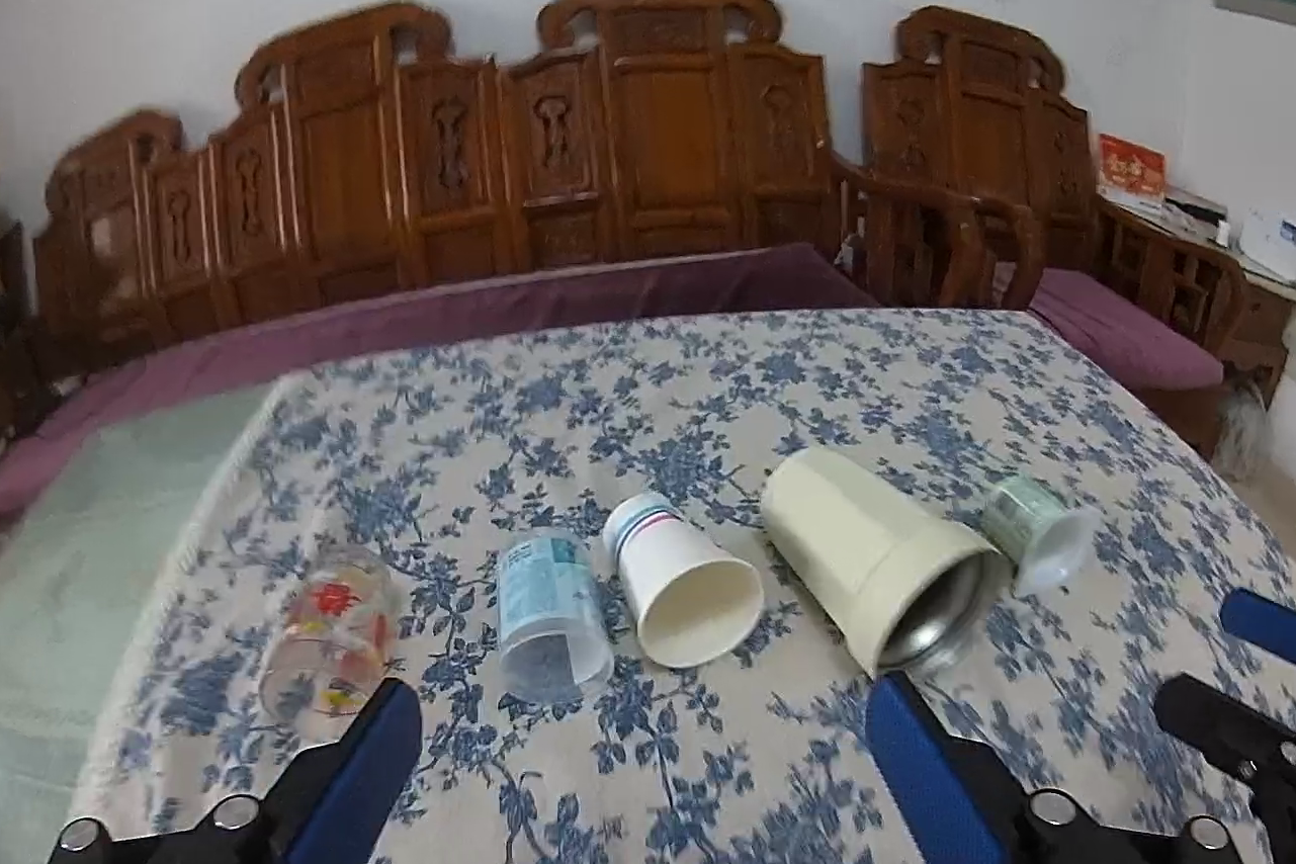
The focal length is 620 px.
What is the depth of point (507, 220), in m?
1.17
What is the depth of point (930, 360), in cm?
60.5
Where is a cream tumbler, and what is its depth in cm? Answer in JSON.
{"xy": [908, 582], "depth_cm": 26.2}
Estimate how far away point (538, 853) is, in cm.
25.2
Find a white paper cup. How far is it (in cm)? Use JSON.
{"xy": [694, 595], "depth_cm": 32.2}
